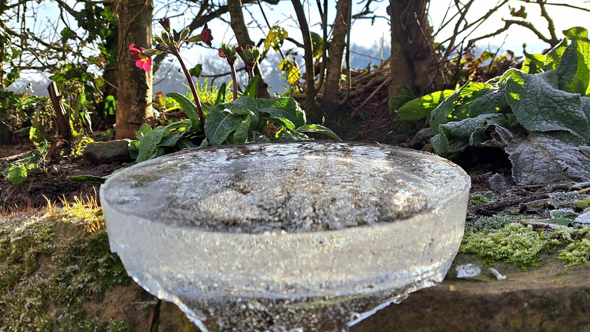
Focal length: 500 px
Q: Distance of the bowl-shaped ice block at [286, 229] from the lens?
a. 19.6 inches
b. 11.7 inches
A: b.
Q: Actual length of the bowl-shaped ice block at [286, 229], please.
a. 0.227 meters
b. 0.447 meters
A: a.
